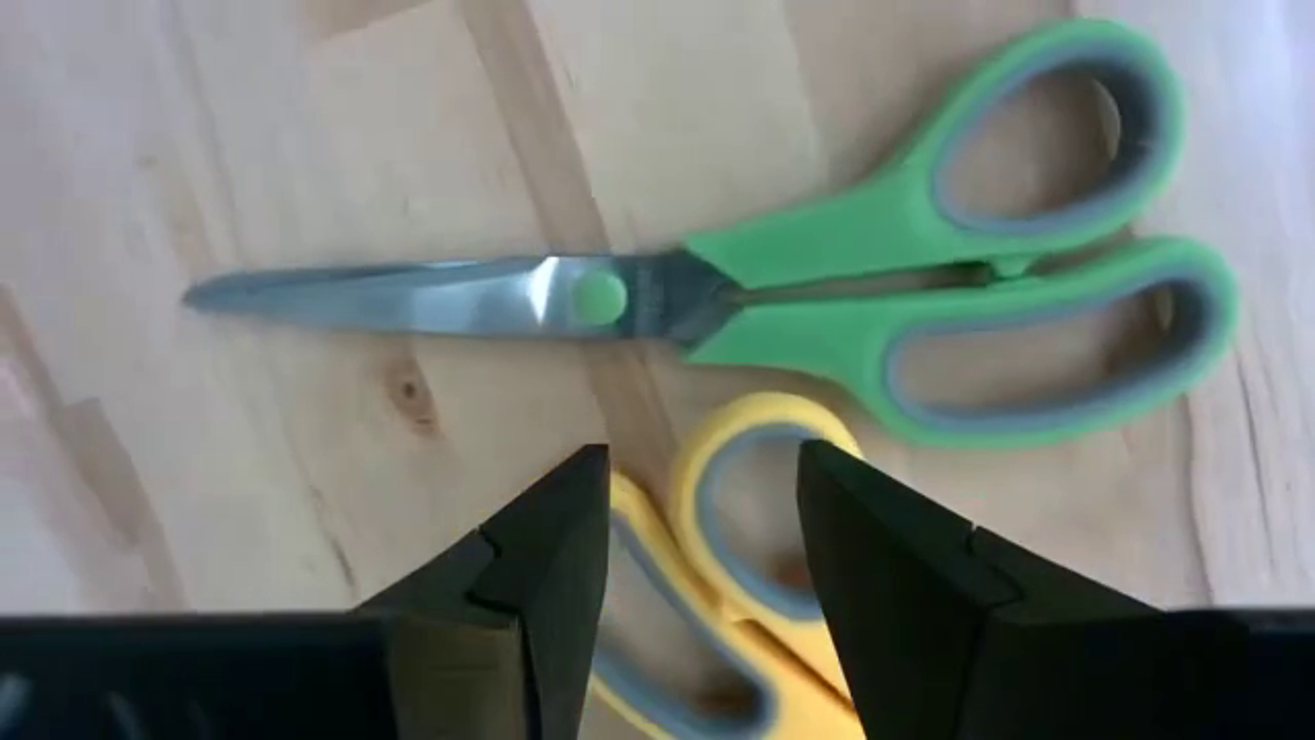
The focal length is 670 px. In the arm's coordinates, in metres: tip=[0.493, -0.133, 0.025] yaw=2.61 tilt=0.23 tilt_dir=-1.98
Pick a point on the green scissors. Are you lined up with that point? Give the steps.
Green scissors: pixel (810, 243)
Where the gripper would land: (711, 446)
Offset right in the image ≈ 0.017 m
Offset up in the image ≈ 0.039 m
Image right, in the arm's axes = (cos(yaw), sin(yaw)) = (cos(2.61), sin(2.61)) = (-0.862, 0.507)
Image up, in the arm's axes = (-sin(yaw), cos(yaw)) = (-0.507, -0.862)
Move = offset right × image right + offset up × image up = 0.017 × (-0.862, 0.507) + 0.039 × (-0.507, -0.862) = (-0.034, -0.025) m
New position = tip + move = (0.493, -0.133) + (-0.034, -0.025) = (0.459, -0.158) m
Distance to move = √((-0.034)² + (-0.025)²) = 0.042 m
Lined up (within 0.02 m)? 0.042 ≥ 0.02, so no
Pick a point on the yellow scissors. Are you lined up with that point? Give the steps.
Yellow scissors: pixel (730, 556)
Where the gripper would land: (711, 446)
Offset right in the image ≈ 0.003 m
Offset up in the image ≈ -0.024 m
Image right, in the arm's axes = (cos(yaw), sin(yaw)) = (cos(2.61), sin(2.61)) = (-0.862, 0.507)
Image up, in the arm's axes = (-sin(yaw), cos(yaw)) = (-0.507, -0.862)
Move = offset right × image right + offset up × image up = 0.003 × (-0.862, 0.507) + (-0.024) × (-0.507, -0.862) = (0.010, 0.022) m
New position = tip + move = (0.493, -0.133) + (0.010, 0.022) = (0.503, -0.111) m
Distance to move = √(0.010² + 0.022²) = 0.024 m
Lined up (within 0.02 m)? 0.024 ≥ 0.02, so no
